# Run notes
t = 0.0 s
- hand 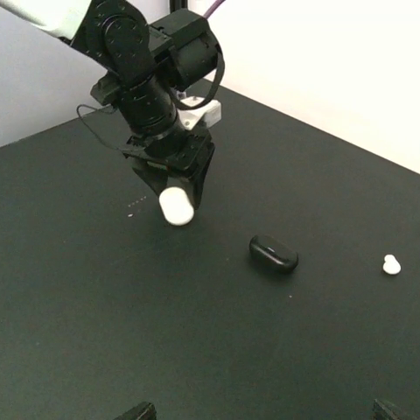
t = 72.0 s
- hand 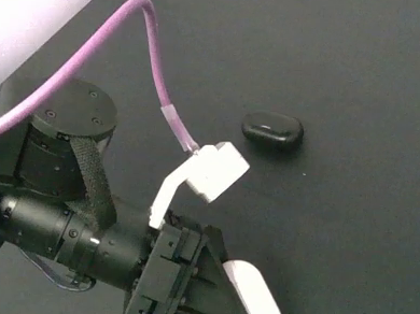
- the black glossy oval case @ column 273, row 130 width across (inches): 1.6
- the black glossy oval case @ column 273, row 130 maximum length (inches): 2.4
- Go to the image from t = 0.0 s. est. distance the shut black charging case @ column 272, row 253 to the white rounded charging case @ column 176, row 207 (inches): 5.5
